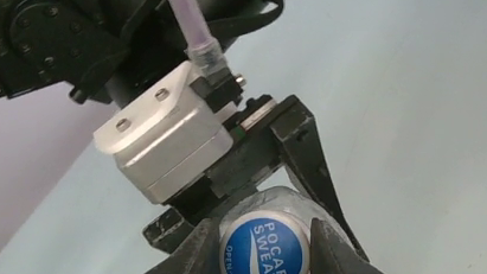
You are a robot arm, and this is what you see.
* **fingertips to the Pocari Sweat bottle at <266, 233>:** 2 cm.
